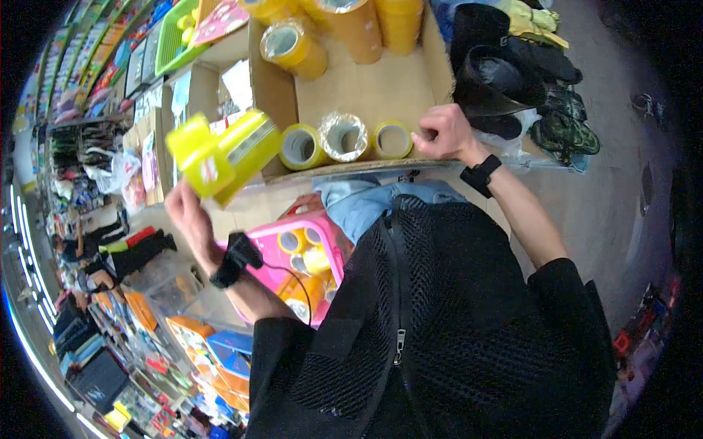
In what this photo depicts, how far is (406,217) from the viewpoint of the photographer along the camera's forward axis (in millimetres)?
320

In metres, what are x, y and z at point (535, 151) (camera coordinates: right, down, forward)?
(0.518, -0.182, 0.421)

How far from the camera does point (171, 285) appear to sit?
159.9 cm

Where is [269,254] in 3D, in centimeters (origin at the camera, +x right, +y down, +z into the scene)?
(-34.5, 16.8, 102.6)

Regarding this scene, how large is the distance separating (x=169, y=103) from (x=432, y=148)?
89.7 cm

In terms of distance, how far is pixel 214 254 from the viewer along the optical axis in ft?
0.89

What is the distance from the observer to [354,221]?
56.8cm

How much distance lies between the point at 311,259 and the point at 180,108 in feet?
2.46

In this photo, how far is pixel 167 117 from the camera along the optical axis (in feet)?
1.93

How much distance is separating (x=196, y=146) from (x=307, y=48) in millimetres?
470

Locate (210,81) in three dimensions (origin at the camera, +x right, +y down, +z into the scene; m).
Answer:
(-0.433, -0.454, 0.550)

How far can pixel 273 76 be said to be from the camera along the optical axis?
447 mm

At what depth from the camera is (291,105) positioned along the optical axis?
0.53 metres

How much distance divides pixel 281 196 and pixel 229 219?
55.5cm

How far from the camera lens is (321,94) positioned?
1.786 ft

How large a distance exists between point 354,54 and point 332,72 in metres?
0.08

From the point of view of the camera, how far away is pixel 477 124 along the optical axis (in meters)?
0.42
